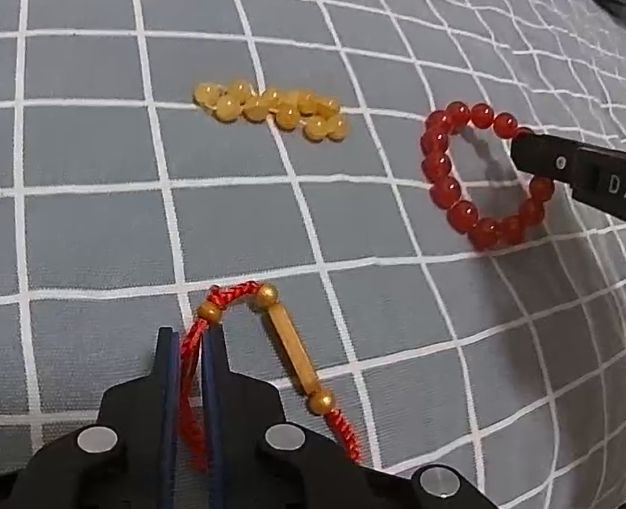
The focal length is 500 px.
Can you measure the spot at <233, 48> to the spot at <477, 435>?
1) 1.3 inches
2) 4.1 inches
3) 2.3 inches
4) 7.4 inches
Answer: 4)
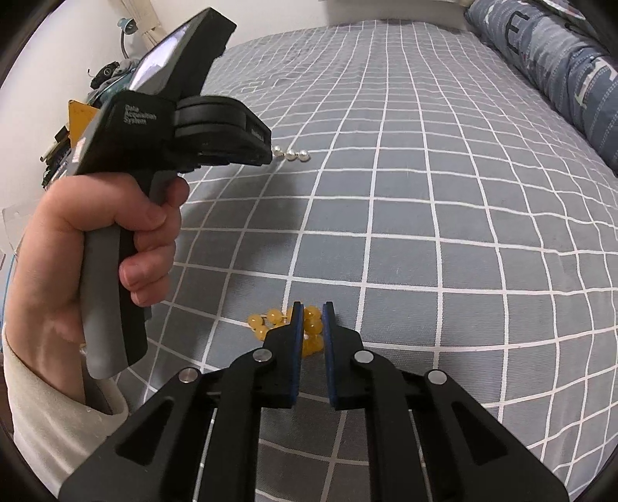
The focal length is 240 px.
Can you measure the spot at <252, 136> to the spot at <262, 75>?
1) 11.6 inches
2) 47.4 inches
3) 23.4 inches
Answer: 3)
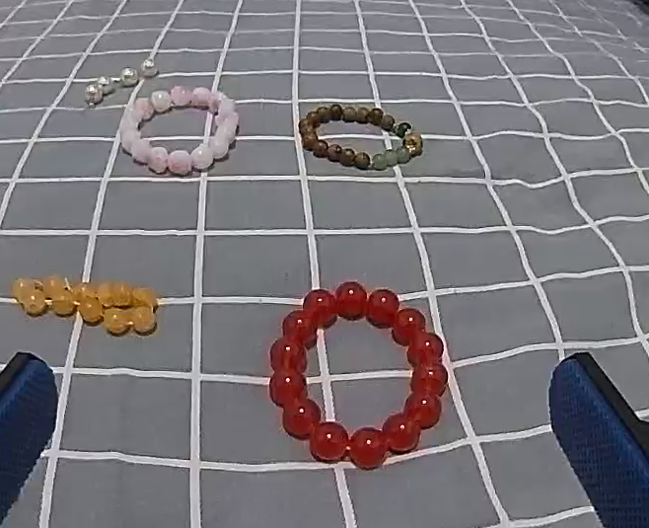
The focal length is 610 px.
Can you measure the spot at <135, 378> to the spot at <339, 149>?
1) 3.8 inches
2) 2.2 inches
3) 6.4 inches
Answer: 3)
